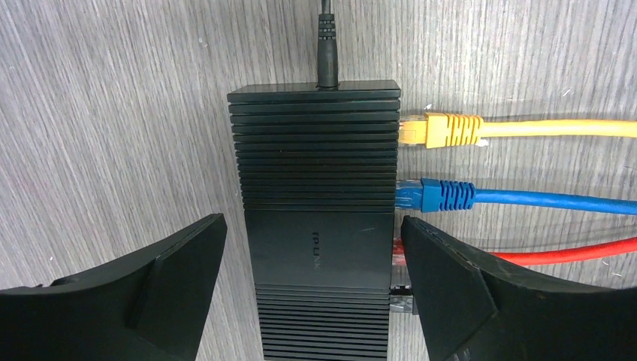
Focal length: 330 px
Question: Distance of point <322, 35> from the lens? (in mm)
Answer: around 122 mm

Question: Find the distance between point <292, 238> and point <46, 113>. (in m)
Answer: around 0.14 m

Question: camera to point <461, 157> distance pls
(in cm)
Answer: around 15 cm

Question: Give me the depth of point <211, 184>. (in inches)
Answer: around 7 in

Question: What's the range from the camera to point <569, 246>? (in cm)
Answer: around 16 cm

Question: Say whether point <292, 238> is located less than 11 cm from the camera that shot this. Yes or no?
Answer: no

